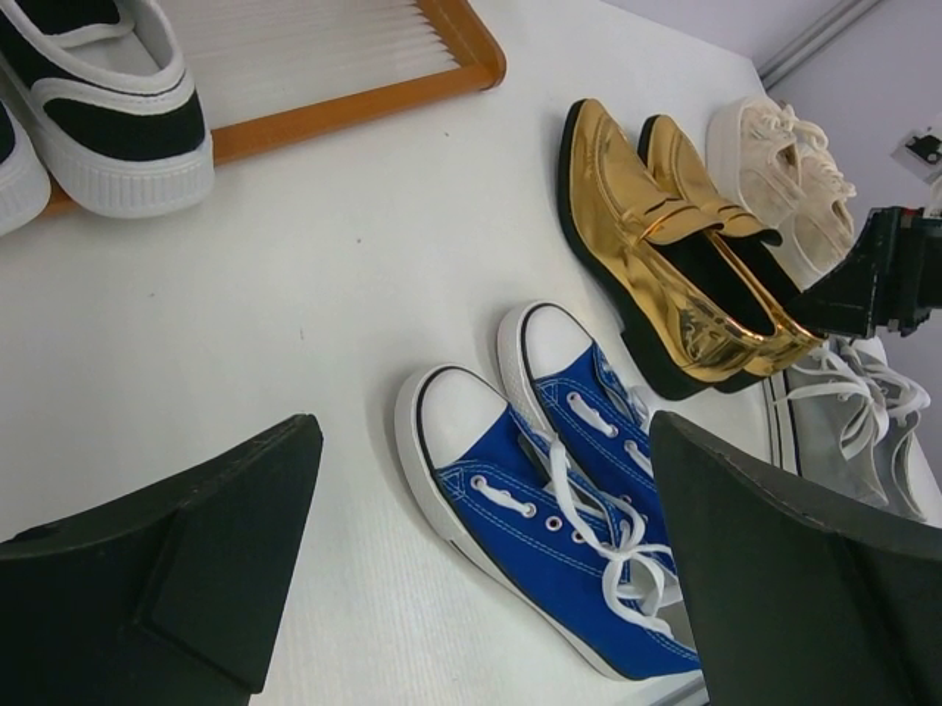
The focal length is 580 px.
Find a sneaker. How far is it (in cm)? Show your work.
Pixel: (564, 544)
Edge pixels: (502, 584), (589, 482)
Size in the image = √((589 − 502)² + (584 − 482)²) = 134 px
True size ≈ 8.0 cm
Distance from the camera = focal length × true size / size in the image = 580 × 8.0 / 134 = 34.6 cm
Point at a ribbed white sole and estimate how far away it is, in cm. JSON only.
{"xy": [24, 180], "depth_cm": 24.1}
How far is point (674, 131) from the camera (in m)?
0.580
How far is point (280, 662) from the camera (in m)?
0.292
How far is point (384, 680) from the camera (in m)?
0.313
